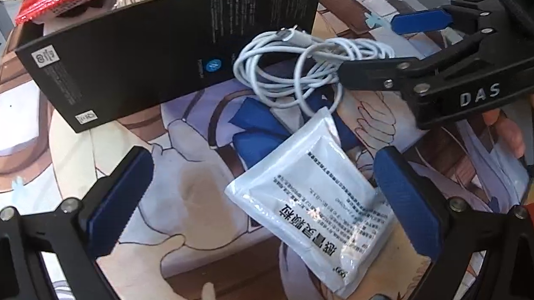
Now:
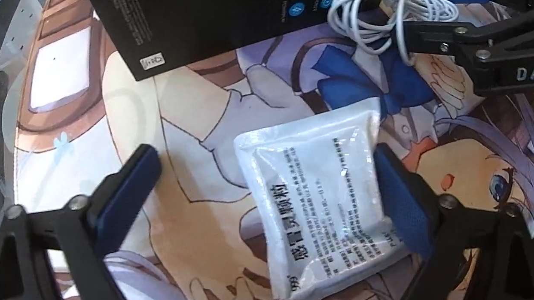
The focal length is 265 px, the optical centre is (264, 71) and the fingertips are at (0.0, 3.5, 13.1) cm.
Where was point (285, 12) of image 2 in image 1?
[202, 69]
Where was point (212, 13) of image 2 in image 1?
[132, 75]
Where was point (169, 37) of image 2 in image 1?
[97, 97]
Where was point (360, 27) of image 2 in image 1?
[267, 81]
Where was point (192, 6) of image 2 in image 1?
[112, 70]
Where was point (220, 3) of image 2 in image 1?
[137, 66]
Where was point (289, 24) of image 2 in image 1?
[209, 79]
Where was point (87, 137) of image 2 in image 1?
[38, 183]
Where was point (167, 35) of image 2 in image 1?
[96, 95]
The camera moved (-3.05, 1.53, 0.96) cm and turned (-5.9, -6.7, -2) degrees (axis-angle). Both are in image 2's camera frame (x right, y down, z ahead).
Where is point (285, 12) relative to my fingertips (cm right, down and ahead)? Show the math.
In image 1: (202, 69)
Lens distortion: small
With the camera's turn undone = (202, 69) rotated by (5.9, 6.7, 2) degrees = (234, 40)
Disparity in x = 234 - 285 = -51 px
Pixels from centre = 234 - 264 = -30 px
Depth = (focal length * move right - pixels from centre * move ahead) / disparity = (265 * (-3.05) - (-30) * 0.96) / (-51) = (-808.25 - (-28.8)) / (-51) = -779.45 / (-51) = 15.3 cm
Right of the camera = (x - centre x) * depth / focal length = (285 - 264) * 15.3 / 265 = 1.2 cm
Down from the camera = (y - centre y) * depth / focal length = (12 - 71) * 15.3 / 265 = -3.4 cm
From the fingertips = (right, down, depth) - fingertips = (1.2, -3.4, 15.3) - (0.0, 3.5, 13.1) = (1.2, -6.9, 2.2) cm
Between the fingers? no
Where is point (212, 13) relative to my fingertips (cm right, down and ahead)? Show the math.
In image 1: (132, 75)
Lens distortion: too large to triangulate
Depth by eye: about 12.8 cm
Right of the camera = (x - centre x) * depth / focal length = (212 - 264) * 12.8 / 265 = -2.5 cm
Down from the camera = (y - centre y) * depth / focal length = (13 - 71) * 12.8 / 265 = -2.8 cm
From the fingertips = (right, down, depth) - fingertips = (-2.5, -2.8, 12.8) - (0.0, 3.5, 13.1) = (-2.5, -6.3, -0.3) cm
Between the fingers? no
